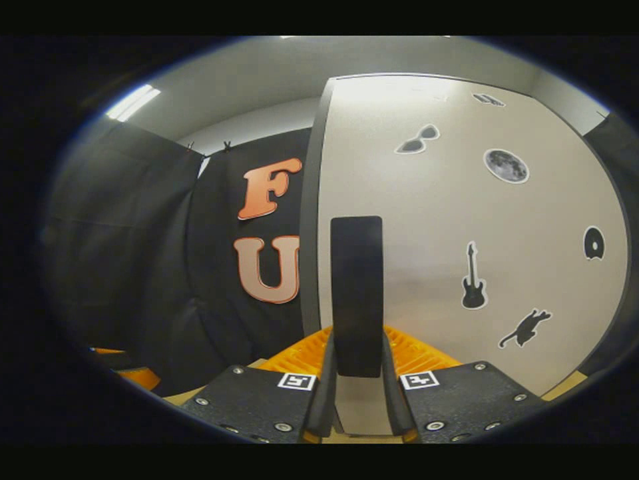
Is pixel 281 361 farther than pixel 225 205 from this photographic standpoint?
No

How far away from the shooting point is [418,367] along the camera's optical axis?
0.07 meters

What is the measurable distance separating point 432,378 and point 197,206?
98.9 centimetres

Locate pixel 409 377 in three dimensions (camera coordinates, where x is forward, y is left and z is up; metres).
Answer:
(0.058, -0.035, -0.065)

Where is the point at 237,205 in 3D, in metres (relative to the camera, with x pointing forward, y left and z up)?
(0.783, 0.352, 0.170)

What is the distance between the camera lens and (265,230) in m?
0.75

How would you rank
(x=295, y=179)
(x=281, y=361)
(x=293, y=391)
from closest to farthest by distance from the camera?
(x=293, y=391), (x=281, y=361), (x=295, y=179)

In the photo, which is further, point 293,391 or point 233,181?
point 233,181

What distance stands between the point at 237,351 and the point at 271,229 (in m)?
0.66

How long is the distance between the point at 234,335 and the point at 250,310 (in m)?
0.18

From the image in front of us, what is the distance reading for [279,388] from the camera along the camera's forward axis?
0.06 metres

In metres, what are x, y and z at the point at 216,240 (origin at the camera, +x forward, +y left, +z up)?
(0.781, 0.450, 0.009)

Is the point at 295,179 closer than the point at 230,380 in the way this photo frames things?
No

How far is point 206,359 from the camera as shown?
697 mm

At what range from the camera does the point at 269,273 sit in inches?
28.63

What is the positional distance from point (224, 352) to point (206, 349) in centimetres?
10.6

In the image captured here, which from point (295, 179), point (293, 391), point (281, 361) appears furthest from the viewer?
point (295, 179)

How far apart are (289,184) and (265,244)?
0.27m

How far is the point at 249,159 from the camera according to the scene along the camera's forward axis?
0.80 meters

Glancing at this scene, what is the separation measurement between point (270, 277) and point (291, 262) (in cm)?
11.5

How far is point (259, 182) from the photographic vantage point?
29.60 inches

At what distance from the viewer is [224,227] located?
0.78 m

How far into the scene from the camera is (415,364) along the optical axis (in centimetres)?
7.4
